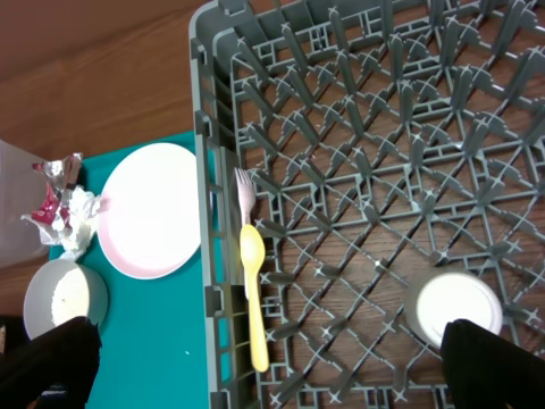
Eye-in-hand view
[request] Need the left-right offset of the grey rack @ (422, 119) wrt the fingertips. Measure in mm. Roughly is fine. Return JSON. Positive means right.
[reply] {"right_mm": 168}
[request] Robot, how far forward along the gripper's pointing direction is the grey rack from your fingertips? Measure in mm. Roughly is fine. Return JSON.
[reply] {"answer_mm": 336}
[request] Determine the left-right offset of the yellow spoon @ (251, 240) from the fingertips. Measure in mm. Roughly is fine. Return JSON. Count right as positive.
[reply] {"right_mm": -21}
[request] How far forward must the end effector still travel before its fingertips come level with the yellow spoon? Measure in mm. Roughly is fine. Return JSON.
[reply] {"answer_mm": 276}
